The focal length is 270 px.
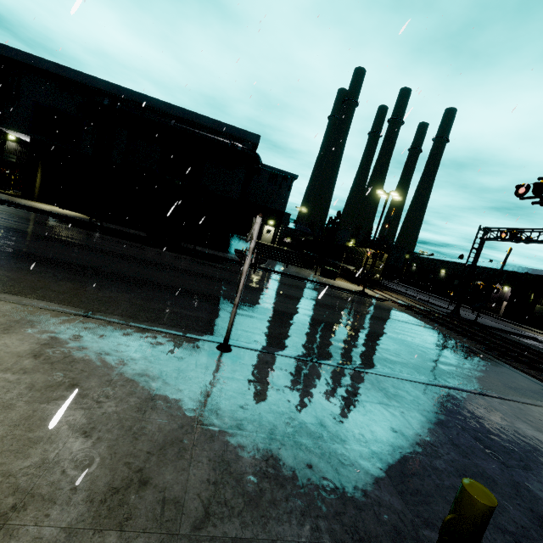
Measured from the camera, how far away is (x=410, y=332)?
559 inches

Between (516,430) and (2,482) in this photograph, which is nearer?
(2,482)

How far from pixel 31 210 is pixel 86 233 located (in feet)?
20.0

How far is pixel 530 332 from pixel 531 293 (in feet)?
35.0

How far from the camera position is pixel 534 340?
2670cm

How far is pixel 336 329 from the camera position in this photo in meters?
10.7

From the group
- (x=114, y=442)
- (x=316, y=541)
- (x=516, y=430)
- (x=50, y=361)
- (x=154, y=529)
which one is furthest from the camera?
(x=516, y=430)

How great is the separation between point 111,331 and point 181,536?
3871 millimetres

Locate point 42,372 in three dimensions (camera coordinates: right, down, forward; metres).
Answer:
(-3.02, 1.34, 3.59)

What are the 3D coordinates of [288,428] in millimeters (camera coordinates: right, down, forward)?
(247, 2235, 3855)

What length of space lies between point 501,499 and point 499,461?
43.4 inches

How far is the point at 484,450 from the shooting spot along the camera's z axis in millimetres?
4688

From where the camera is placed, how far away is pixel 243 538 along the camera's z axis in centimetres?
233

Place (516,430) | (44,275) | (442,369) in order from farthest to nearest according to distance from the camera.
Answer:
(442,369), (44,275), (516,430)

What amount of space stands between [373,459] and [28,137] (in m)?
31.6

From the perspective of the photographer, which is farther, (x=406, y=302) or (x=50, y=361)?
(x=406, y=302)

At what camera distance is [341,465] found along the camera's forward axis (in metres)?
3.46

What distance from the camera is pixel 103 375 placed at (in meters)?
3.87

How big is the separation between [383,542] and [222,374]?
2995mm

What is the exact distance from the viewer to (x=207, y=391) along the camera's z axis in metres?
4.17

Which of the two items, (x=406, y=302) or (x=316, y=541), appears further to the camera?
(x=406, y=302)

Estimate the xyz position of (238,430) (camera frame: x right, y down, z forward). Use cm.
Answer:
(-43, 208, 355)

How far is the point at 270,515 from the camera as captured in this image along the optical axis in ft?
8.49
